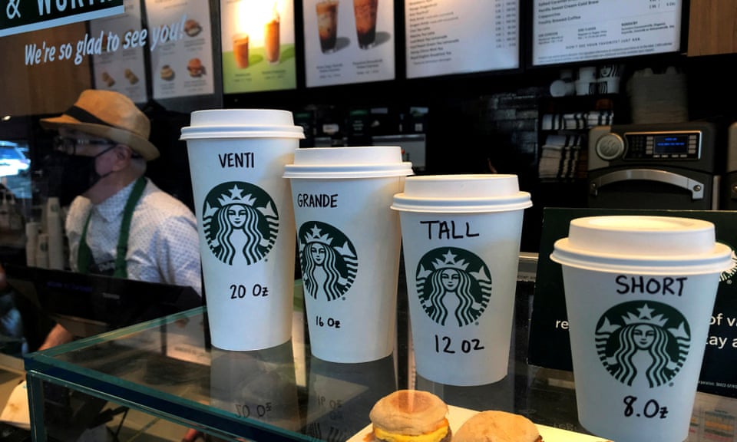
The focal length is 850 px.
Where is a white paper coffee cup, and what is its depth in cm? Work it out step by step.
Location: (243, 222)
Endpoints: (239, 109), (252, 348)
Apparent size = √((252 - 239)² + (348 - 109)²) = 239 px
Real size ≈ 17.2 cm
Distance from the camera = focal length · real size / apparent size = 850 · 17.2 / 239 = 61.2 cm
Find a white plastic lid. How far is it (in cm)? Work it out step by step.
Location: (462, 194)
Endpoints: (394, 196), (528, 192)
Apparent size = √((528 - 394)² + (196 - 192)²) = 134 px
Real size ≈ 8.8 cm
Distance from the camera = focal length · real size / apparent size = 850 · 8.8 / 134 = 55.8 cm
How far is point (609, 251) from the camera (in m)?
0.510
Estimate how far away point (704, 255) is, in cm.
50.4
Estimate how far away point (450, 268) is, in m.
0.560
